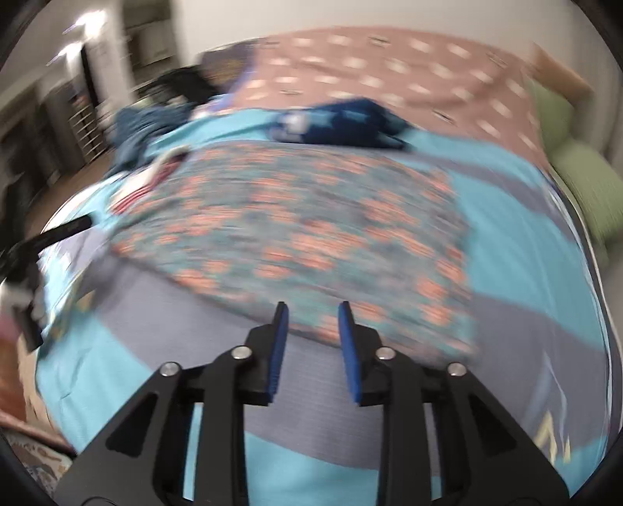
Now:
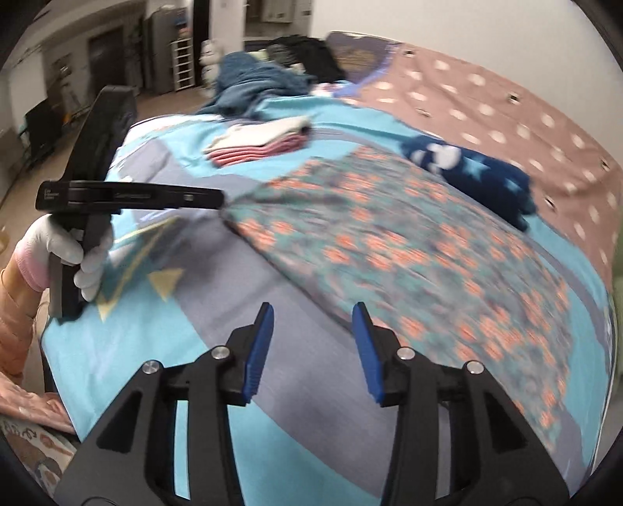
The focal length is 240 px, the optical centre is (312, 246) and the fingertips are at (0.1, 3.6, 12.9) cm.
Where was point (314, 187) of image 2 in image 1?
[160, 200]
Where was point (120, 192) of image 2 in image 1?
[35, 242]
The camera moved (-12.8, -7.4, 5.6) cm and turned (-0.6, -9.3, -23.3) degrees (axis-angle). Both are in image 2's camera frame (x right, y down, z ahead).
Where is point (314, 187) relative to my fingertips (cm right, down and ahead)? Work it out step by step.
In image 1: (160, 200)
Lens distortion: too large to triangulate
Depth by eye ≈ 26.6 cm
Right of the camera ≈ 0.2 cm
Down from the camera ≈ -6.7 cm
Offset = (right, down, depth) - fingertips = (0.2, -6.7, 26.6) - (0.1, 3.6, 12.9) = (0.1, -10.3, 13.7) cm
Between the fingers? no
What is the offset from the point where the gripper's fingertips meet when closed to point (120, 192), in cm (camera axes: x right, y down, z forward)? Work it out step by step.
In image 1: (35, 242)
Lens distortion: too large to triangulate
Depth by eye ≈ 12.2 cm
Right of the camera ≈ -13.1 cm
Down from the camera ≈ -3.7 cm
Offset = (right, down, depth) - fingertips = (-13.1, -3.7, 12.2) - (0.1, 3.6, 12.9) = (-13.2, -7.3, -0.7) cm
Between the fingers? no
